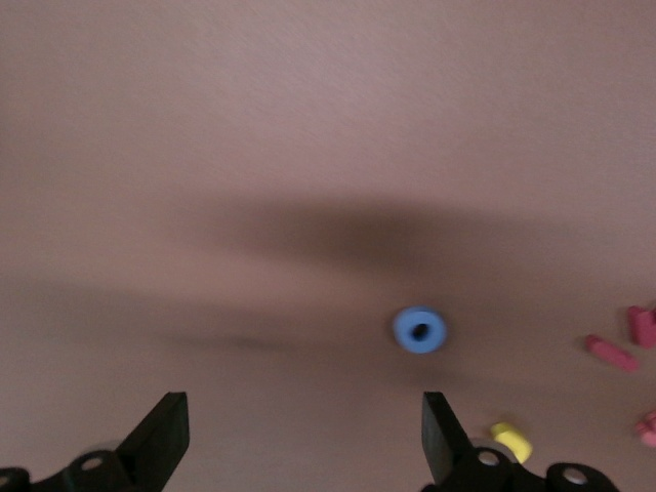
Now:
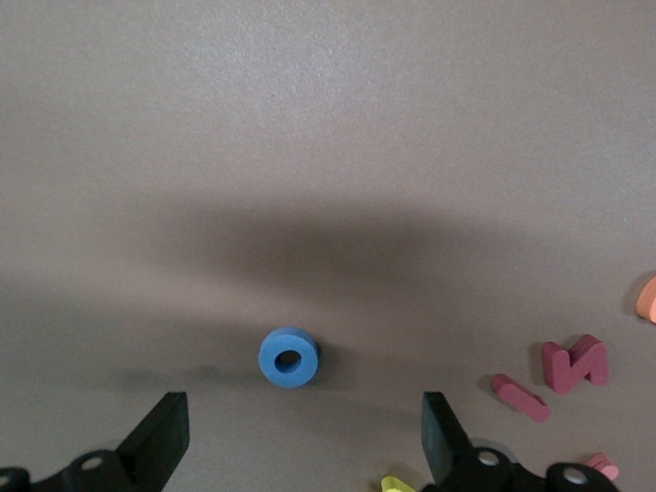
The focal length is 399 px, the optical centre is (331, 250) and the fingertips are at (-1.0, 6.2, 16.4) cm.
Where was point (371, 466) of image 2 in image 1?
[485, 415]
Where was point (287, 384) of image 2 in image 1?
[420, 350]
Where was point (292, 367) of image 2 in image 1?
[424, 336]
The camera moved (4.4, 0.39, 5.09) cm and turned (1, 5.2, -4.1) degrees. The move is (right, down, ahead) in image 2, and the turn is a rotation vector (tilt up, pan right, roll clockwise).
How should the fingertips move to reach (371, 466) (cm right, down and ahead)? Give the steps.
Match in image 1: (485, 415)
Lens distortion: small
With the camera's turn undone = (485, 415) rotated by (-1, -5.2, 4.1) degrees = (434, 427)
Shift in x = 434 − 371 = 63 px
Pixels from centre = 434 − 331 = 103 px
Depth = (focal length × move right − pixels from centre × move ahead) / shift = (399 × 4.4 − 103 × 5.09) / 63 = (1755.6 − 524.27) / 63 = 1231.33 / 63 = 19.5 cm
Right of the camera = (x − centre x) × depth / focal length = (371 − 331) × 19.5 / 399 = 2.0 cm
Down from the camera = (y − centre y) × depth / focal length = (466 − 250) × 19.5 / 399 = 10.6 cm
From the fingertips = (right, down, depth) − fingertips = (2.0, 10.6, 19.5) − (-1.0, 6.2, 16.4) = (3.0, 4.4, 3.1) cm
Is that point where the fingertips would close? no
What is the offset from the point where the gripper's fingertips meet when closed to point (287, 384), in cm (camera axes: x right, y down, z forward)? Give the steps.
Match in image 1: (420, 350)
Lens distortion: small
With the camera's turn undone = (420, 350) rotated by (-1, -5.2, 4.1) degrees = (375, 361)
Shift in x = 375 − 287 = 88 px
Pixels from centre = 375 − 331 = 44 px
Depth = (focal length × move right − pixels from centre × move ahead) / shift = (399 × 4.4 − 44 × 5.09) / 88 = (1755.6 − 223.96) / 88 = 1531.64 / 88 = 17.4 cm
Right of the camera = (x − centre x) × depth / focal length = (287 − 331) × 17.4 / 399 = -1.9 cm
Down from the camera = (y − centre y) × depth / focal length = (384 − 250) × 17.4 / 399 = 5.8 cm
From the fingertips = (right, down, depth) − fingertips = (-1.9, 5.8, 17.4) − (-1.0, 6.2, 16.4) = (-0.9, -0.4, 1.0) cm
Is that point where the fingertips would close? maybe
